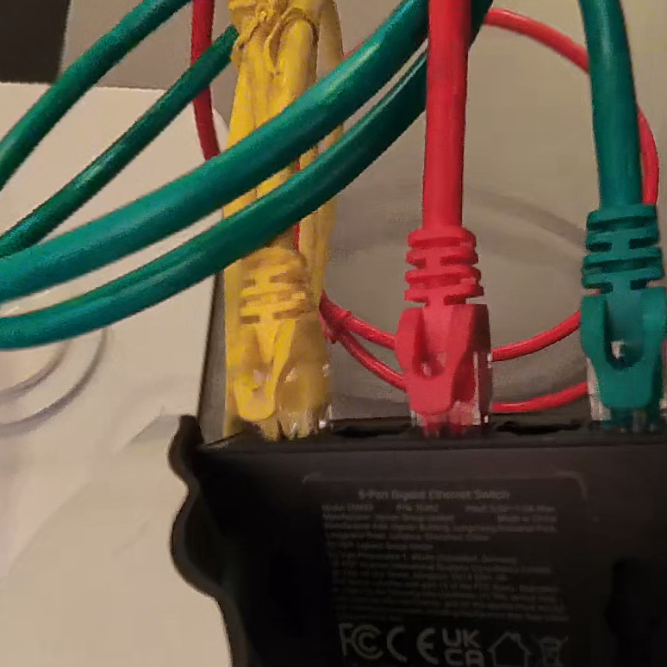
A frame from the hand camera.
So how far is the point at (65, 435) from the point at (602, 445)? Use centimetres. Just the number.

26.7

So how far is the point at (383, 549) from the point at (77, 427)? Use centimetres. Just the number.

23.6

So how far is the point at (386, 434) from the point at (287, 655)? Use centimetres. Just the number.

4.1

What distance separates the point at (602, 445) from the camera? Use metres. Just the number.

0.085

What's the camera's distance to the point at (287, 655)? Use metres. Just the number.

0.111

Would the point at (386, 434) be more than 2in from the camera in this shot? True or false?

true

